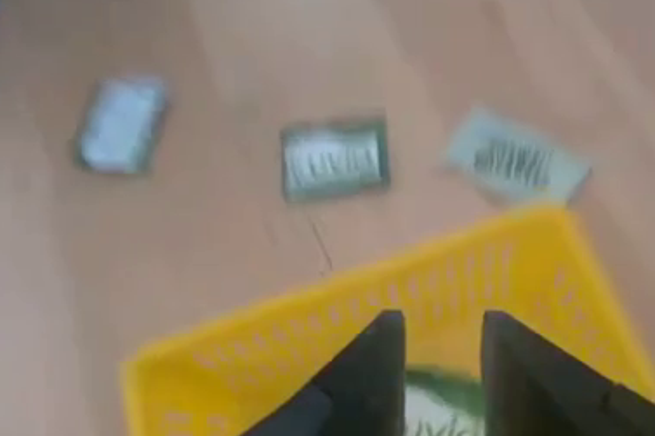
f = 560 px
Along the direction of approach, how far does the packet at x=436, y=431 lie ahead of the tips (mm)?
70
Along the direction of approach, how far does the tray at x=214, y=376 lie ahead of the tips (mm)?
75
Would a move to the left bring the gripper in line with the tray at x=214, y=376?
yep
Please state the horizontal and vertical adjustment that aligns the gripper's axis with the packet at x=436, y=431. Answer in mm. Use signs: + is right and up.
[7, -74]
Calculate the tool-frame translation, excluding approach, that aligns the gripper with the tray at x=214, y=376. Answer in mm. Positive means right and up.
[-72, -54]
